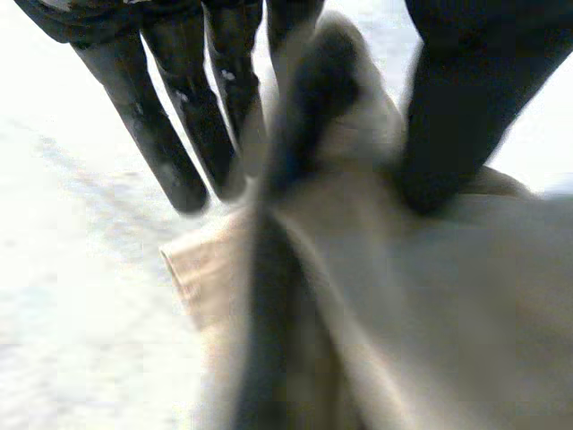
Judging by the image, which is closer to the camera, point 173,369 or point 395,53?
point 173,369

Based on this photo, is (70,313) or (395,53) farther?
(395,53)

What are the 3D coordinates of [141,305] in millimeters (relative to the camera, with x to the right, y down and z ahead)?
(-254, 151, 608)

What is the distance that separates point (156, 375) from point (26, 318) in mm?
226

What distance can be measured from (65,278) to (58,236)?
0.231 ft

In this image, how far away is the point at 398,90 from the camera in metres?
0.84

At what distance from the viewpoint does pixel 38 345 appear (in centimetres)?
55.6

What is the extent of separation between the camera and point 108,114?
642 millimetres

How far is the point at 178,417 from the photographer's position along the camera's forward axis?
1.956 feet

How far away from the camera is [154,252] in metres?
0.63

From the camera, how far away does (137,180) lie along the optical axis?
63.8 centimetres

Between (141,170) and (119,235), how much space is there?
12.3 cm

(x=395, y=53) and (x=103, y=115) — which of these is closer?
(x=103, y=115)

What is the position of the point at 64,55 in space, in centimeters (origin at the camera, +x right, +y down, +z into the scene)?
(-40.5, -29.5, 63.4)

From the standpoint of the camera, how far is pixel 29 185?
0.59 meters

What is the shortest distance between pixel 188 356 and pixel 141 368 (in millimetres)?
77

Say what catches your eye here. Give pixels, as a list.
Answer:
- shorts (430, 296)

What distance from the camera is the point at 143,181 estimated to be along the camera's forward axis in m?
0.64
